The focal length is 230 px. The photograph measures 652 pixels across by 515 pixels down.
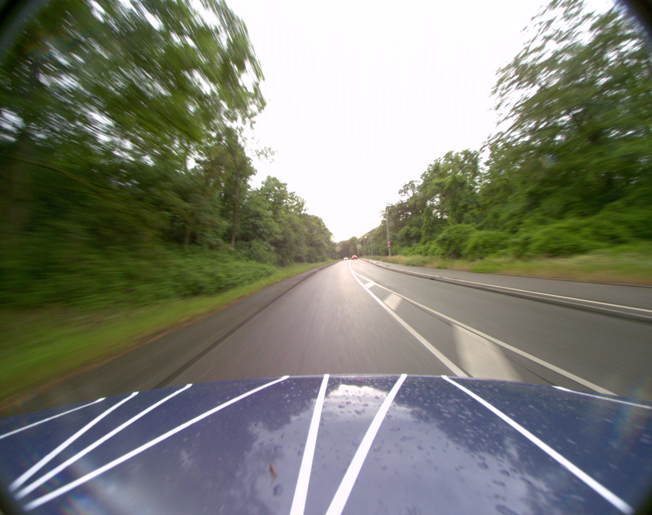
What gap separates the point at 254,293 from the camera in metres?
10.4

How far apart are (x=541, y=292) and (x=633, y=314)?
8.34ft

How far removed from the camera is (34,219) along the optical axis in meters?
8.97

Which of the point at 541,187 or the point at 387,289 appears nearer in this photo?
the point at 387,289

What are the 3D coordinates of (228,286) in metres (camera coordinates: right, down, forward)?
(-4.90, 1.28, 11.35)

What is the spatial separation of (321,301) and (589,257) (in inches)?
487

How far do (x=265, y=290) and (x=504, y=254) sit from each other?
48.5 feet

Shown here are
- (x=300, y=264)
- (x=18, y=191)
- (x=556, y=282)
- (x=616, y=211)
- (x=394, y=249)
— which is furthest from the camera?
(x=394, y=249)

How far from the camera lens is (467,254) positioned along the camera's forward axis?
57.9 ft

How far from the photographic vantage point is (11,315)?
5.31 metres

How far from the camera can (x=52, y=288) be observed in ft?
19.2

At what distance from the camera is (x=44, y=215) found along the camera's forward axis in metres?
9.23

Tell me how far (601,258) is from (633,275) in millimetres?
1395

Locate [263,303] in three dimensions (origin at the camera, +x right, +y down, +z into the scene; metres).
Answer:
(-2.31, 1.60, 8.35)

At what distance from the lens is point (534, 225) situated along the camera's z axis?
13873 mm

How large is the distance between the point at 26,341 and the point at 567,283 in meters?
15.6

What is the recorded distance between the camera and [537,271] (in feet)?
33.4

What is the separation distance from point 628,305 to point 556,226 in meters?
9.07

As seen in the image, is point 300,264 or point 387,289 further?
point 300,264

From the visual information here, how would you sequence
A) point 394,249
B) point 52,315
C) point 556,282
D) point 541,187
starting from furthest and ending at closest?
point 394,249 → point 541,187 → point 556,282 → point 52,315

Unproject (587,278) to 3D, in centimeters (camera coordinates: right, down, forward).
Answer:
(951, 66, 835)

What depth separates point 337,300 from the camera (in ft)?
29.5
